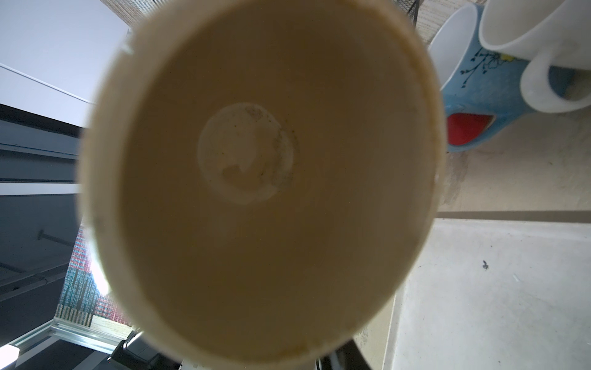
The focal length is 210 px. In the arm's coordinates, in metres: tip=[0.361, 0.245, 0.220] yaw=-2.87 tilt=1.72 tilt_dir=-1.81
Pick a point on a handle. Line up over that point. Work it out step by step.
Handle: at (536, 71)
Spot straight below the gripper: right of the image
Error right in the image ≈ 0.153 m (as if seen from straight overhead; perspective puts the point's pixel left of the landing spot)
Error up in the image ≈ 0.022 m
Image right, in the arm's axes = (cos(yaw), sin(yaw)) = (cos(-2.87), sin(-2.87)) = (-0.963, -0.268)
Image up, in the arm's axes = (-sin(yaw), cos(yaw)) = (0.268, -0.963)
Move = error right × image right + error up × image up = 0.153 × (-0.963, -0.268) + 0.022 × (0.268, -0.963) = (-0.141, -0.062) m
Goal = tip + move = (0.361, 0.245) + (-0.141, -0.062) = (0.220, 0.183) m
Length of the move = √((-0.141)² + (-0.062)²) = 0.154 m
Lined up before the move (within 0.02 m)? 0.154 ≥ 0.02, so no
